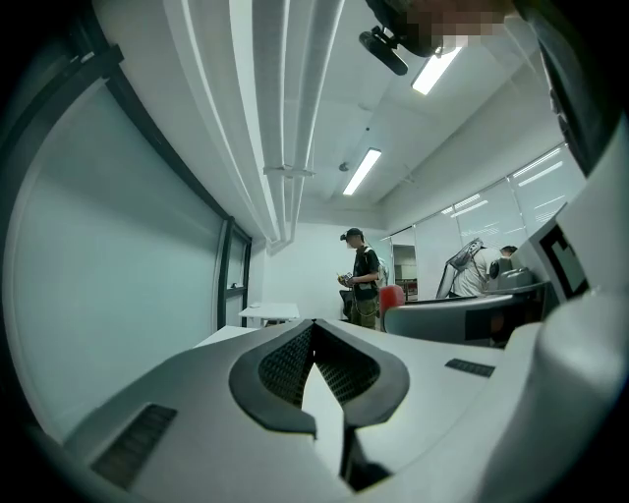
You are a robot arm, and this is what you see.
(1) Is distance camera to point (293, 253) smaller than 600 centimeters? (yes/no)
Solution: yes
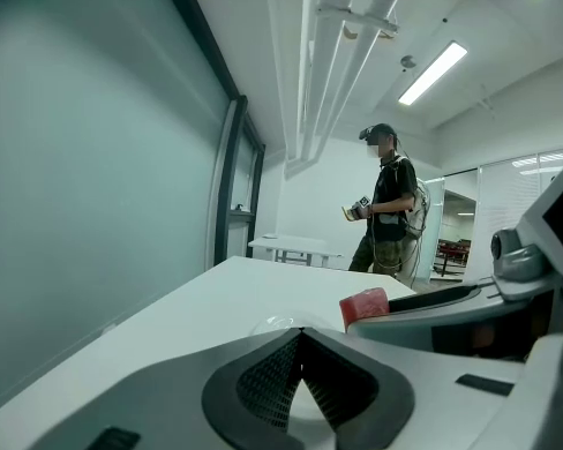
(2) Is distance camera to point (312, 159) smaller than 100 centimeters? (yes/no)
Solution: no
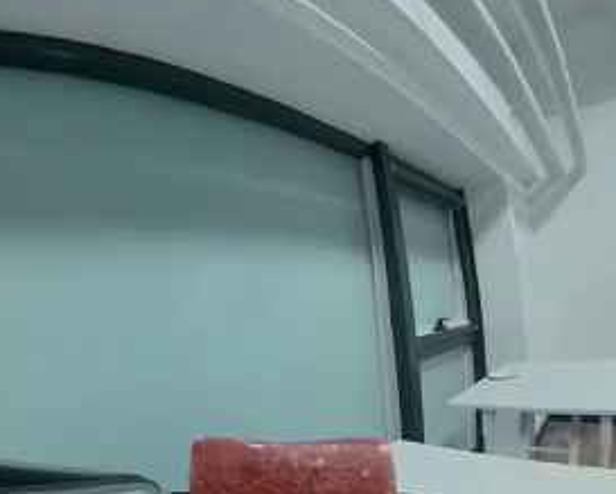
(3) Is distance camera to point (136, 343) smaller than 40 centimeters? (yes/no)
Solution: no
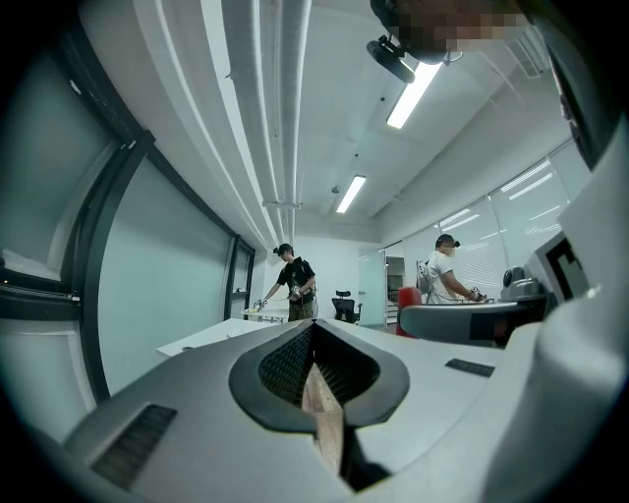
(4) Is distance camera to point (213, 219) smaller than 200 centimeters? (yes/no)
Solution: yes
